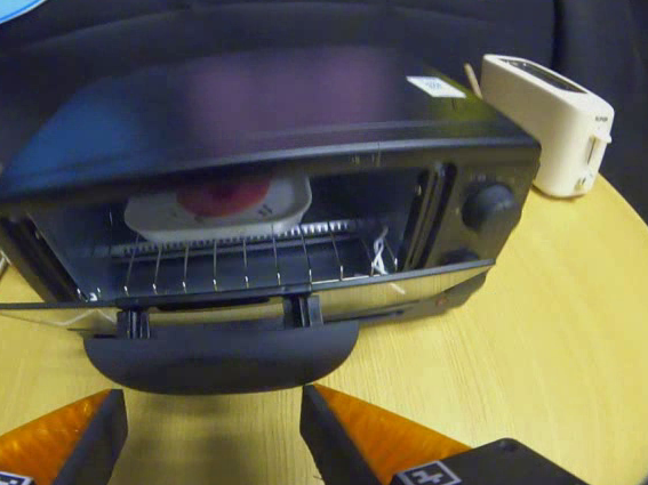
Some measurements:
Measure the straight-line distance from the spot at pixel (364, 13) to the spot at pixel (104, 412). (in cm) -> ~72.4 cm
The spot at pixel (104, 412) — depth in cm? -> ~10.7 cm
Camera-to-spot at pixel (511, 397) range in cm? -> ~24.8 cm
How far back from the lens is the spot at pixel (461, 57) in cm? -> ~67.0 cm
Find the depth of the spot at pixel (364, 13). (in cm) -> ~55.6 cm
